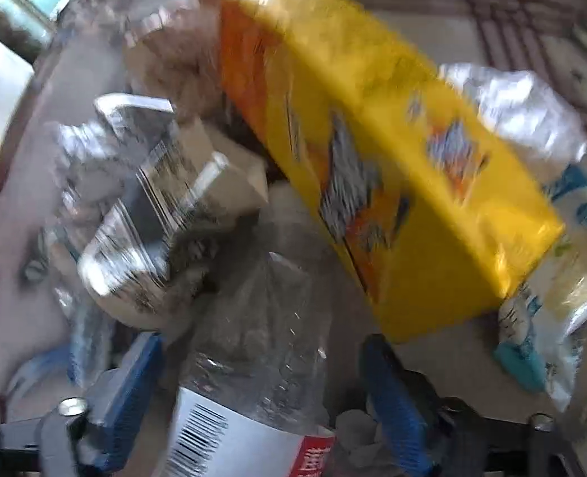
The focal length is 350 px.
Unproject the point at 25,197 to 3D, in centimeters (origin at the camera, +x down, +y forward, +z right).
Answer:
(-3.3, 20.9, -20.8)

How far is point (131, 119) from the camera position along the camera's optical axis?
14.1 cm

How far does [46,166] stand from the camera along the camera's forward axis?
0.689ft

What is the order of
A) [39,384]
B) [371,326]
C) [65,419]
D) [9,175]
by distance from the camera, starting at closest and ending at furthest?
[65,419], [371,326], [39,384], [9,175]

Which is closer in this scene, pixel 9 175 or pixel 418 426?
pixel 418 426

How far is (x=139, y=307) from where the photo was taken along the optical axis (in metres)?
0.115

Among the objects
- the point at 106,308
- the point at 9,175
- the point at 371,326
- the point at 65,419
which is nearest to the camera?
the point at 65,419

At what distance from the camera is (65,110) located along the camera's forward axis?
0.725 feet

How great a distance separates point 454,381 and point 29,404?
256 mm

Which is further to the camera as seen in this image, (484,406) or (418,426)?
(484,406)

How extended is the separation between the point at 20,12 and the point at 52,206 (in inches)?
68.39

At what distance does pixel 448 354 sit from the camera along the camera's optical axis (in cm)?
12.6

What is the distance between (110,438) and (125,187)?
0.113 m

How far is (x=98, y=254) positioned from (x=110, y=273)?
1.2cm

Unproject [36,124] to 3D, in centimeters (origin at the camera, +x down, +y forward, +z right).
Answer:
(-10.4, 23.1, -22.4)

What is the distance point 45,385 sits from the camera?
165 mm

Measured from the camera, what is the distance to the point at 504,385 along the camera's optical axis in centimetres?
11.6

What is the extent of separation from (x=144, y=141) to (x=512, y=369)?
19.3cm

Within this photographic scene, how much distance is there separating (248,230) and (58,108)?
0.719 feet

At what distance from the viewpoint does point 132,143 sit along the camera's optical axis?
0.461ft

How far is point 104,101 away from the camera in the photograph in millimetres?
140

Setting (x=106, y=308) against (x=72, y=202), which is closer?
(x=106, y=308)

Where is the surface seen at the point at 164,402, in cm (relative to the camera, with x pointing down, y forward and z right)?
(8.0, 14.6, -6.1)
